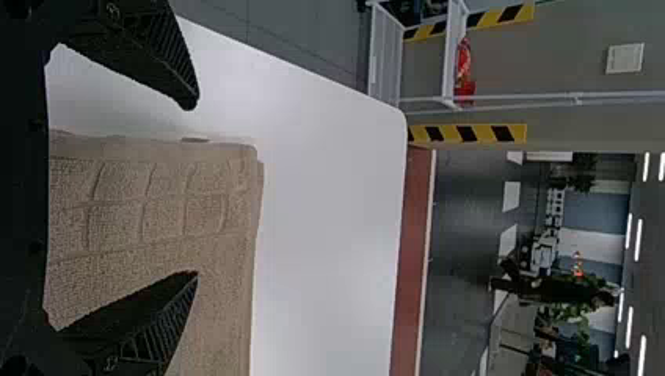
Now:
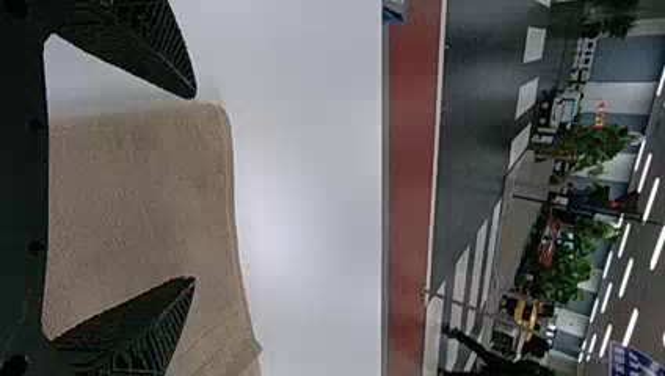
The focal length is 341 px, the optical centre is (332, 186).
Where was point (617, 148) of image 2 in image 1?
[598, 299]
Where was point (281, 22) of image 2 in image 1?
[309, 349]
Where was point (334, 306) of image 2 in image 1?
out of view
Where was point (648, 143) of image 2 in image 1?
[627, 296]
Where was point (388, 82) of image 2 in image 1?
hidden
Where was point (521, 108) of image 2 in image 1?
[503, 252]
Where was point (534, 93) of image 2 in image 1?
[514, 237]
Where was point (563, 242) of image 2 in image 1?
out of view
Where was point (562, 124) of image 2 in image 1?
[542, 269]
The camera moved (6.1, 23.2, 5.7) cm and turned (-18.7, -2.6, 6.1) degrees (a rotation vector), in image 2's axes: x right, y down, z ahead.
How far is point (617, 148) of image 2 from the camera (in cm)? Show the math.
In image 1: (598, 299)
Lens distortion: small
With the camera's turn undone = (598, 299) rotated by (18.7, 2.6, -6.1) degrees = (617, 157)
Shift in y = 157 - 148 = 9 px, too small to triangulate
Depth ~ 736.0 cm
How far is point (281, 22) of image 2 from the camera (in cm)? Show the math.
In image 1: (309, 349)
Lens distortion: small
With the camera's turn undone = (309, 349) rotated by (18.7, 2.6, -6.1) degrees = (336, 228)
Shift in y = 228 - 22 = 206 px
Pixels from centre = 228 - 186 = 42 px
Depth = (focal length * move down - pixels from centre * move ahead) / shift = (341 * 23.2 - 42 * 5.7) / 206 = (7911.2 - 239.4) / 206 = 7671.8 / 206 = 37.2 cm
